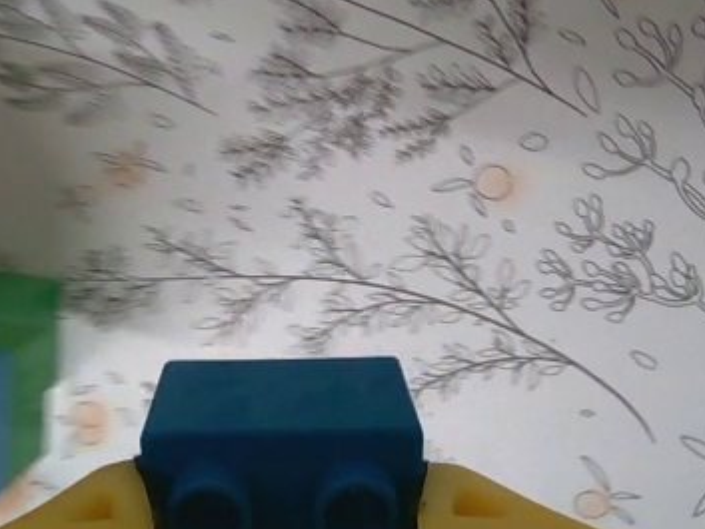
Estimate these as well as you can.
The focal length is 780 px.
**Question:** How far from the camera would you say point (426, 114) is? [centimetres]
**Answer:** 19.6

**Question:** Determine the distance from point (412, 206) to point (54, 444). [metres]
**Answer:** 0.126

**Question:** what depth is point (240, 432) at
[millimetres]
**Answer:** 86

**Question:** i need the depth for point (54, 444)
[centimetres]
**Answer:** 22.6

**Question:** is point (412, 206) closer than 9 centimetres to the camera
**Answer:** No.

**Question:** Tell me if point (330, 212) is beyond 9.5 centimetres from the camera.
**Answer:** Yes.

